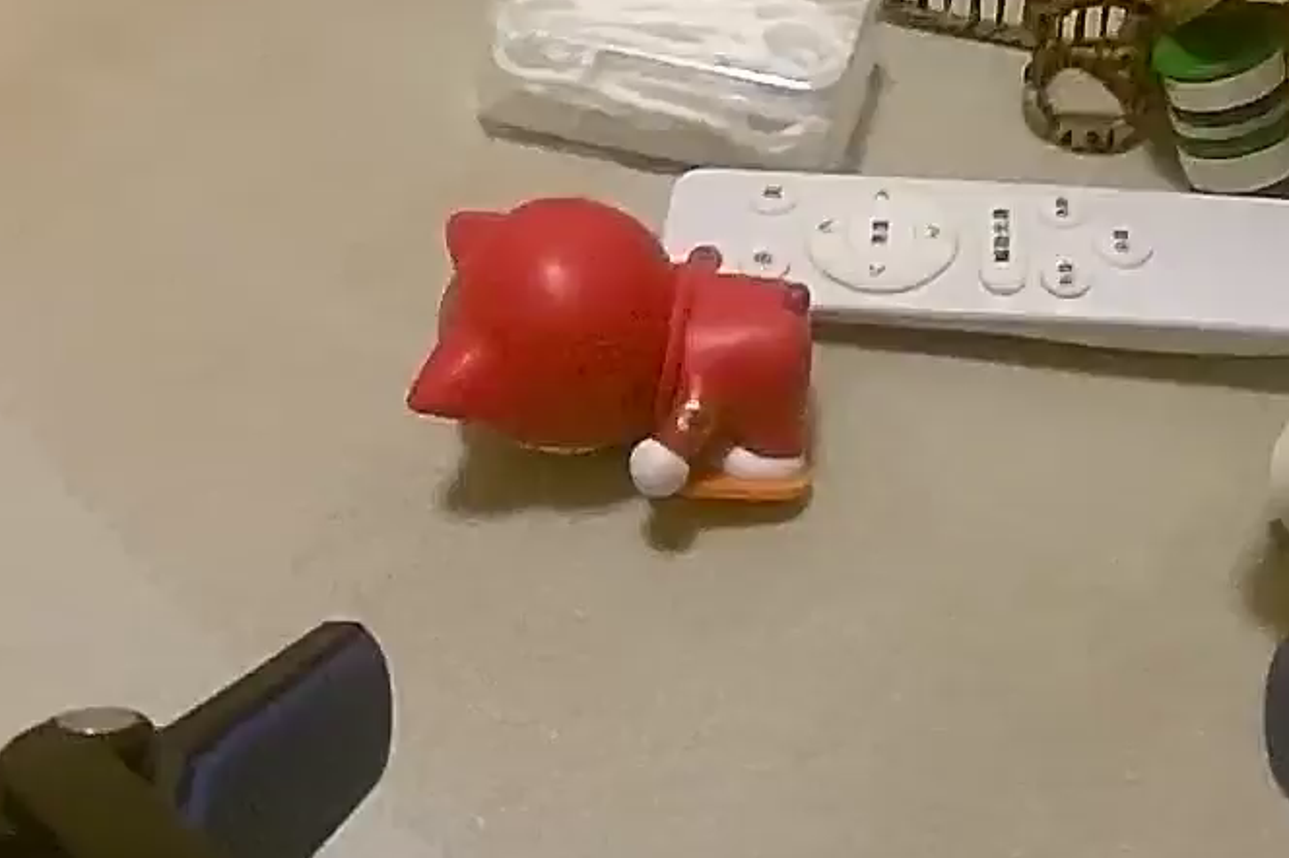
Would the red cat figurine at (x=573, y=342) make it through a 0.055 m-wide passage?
yes

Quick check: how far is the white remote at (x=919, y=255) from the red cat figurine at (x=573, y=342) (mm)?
about 79 mm

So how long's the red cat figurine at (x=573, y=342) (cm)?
about 6.5 cm

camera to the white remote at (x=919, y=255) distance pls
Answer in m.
about 0.285 m

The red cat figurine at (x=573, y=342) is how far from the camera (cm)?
about 23.5 cm

